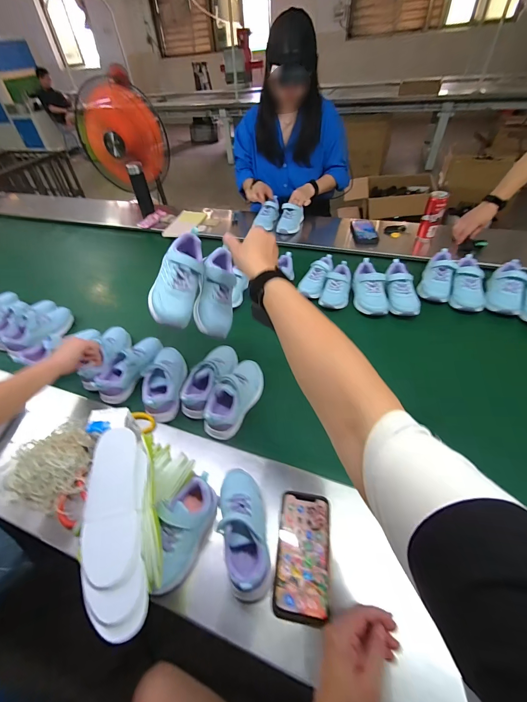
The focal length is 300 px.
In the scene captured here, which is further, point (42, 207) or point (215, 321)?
point (42, 207)

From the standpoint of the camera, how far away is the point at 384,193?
2274mm

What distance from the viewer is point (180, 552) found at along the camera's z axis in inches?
17.67

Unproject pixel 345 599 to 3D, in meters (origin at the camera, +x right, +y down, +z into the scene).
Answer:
(0.144, 0.449, 0.603)

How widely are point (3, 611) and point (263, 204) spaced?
155.6 cm

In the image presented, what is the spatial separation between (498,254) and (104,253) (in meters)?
1.608

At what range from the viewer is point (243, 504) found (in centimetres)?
47.6

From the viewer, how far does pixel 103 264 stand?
1.324m

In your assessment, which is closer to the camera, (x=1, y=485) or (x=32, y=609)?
(x=1, y=485)

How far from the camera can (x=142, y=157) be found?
1.534 meters

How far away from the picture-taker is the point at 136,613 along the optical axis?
0.351m

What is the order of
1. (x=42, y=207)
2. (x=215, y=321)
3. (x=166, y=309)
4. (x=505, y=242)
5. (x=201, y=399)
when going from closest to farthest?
(x=166, y=309) < (x=215, y=321) < (x=201, y=399) < (x=505, y=242) < (x=42, y=207)

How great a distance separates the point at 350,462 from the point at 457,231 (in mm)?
1065

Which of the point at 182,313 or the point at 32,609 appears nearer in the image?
the point at 182,313

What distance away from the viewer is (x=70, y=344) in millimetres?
640

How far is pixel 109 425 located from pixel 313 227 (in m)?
1.174

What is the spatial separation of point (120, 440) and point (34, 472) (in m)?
0.273

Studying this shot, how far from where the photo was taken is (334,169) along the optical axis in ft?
4.192

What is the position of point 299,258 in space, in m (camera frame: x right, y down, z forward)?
(0.109, -0.307, 0.965)

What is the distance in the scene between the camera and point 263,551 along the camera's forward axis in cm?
44.4

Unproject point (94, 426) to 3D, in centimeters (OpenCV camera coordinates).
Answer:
(-29.2, 12.5, 51.1)

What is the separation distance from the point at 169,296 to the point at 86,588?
392 mm

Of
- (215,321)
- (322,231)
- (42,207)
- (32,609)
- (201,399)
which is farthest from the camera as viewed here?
(42,207)
